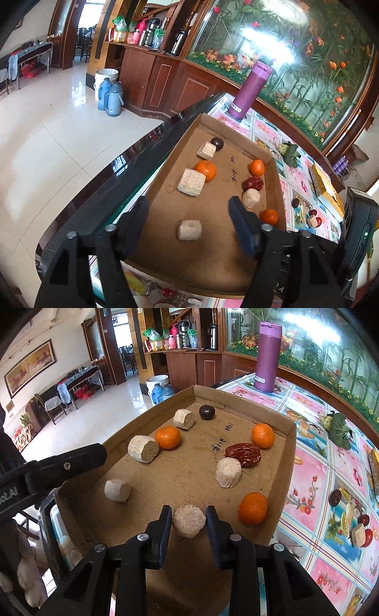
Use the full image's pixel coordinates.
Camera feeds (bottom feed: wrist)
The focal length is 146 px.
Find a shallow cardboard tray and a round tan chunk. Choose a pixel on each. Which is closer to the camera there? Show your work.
Shallow cardboard tray: pixel (288, 474), depth ≈ 12.7 cm
Round tan chunk: pixel (188, 523), depth ≈ 10.7 cm
Compare the depths: 10.7 < 12.7
Closer: round tan chunk
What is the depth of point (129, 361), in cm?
302.4
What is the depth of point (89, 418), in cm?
186.7
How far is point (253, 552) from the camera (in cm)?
6.2
